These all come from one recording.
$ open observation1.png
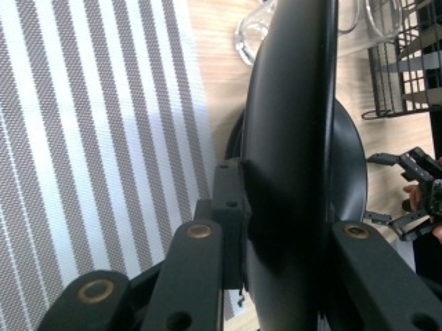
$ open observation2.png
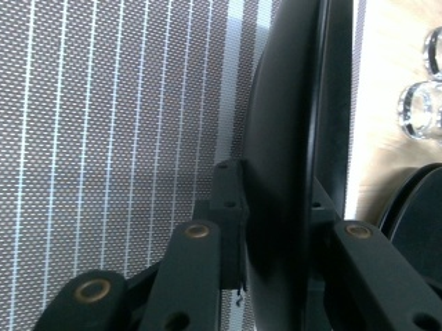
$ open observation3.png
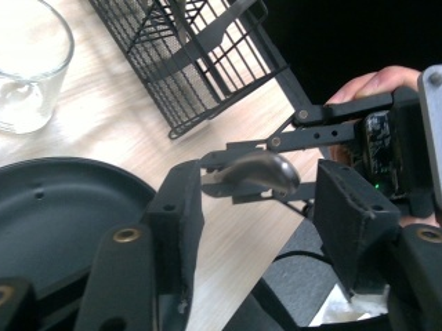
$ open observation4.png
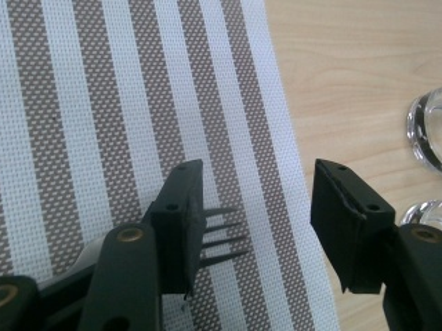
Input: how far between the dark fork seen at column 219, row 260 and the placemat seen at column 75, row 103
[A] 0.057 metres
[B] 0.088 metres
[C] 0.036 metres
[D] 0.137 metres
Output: [B] 0.088 metres
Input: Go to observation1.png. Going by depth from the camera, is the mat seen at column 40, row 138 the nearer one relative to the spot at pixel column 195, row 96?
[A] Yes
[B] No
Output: [A] Yes
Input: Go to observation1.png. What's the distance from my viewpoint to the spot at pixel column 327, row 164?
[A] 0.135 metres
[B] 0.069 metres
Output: [B] 0.069 metres
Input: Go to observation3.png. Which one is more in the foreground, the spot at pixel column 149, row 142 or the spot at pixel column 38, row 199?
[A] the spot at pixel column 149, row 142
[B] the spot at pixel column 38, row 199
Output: [B] the spot at pixel column 38, row 199
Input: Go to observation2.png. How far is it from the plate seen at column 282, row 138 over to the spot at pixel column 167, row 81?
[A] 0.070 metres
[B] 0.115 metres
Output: [B] 0.115 metres
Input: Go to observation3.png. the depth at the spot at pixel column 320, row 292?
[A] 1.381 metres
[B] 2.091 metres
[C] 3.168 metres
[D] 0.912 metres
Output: [A] 1.381 metres
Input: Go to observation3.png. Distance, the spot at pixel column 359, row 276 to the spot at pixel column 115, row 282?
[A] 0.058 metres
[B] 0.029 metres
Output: [A] 0.058 metres
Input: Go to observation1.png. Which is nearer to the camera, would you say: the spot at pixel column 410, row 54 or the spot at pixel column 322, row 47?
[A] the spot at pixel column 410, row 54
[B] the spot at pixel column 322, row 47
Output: [B] the spot at pixel column 322, row 47
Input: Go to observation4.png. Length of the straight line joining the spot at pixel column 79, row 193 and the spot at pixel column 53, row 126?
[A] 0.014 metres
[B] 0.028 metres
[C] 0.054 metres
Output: [B] 0.028 metres
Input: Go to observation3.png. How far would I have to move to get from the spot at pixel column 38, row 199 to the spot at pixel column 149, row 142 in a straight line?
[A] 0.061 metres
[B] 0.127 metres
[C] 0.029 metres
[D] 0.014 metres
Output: [B] 0.127 metres
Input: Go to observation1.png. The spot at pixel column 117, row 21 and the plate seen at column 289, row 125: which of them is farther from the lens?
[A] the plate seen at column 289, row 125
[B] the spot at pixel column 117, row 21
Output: [B] the spot at pixel column 117, row 21
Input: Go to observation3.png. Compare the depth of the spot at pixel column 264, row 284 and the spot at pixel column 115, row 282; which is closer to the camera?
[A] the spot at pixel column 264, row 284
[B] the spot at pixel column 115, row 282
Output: [B] the spot at pixel column 115, row 282
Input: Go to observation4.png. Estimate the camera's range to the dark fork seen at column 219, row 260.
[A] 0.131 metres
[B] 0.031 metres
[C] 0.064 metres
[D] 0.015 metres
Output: [A] 0.131 metres
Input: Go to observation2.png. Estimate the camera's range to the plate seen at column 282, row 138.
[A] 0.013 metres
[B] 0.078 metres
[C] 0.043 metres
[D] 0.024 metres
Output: [B] 0.078 metres
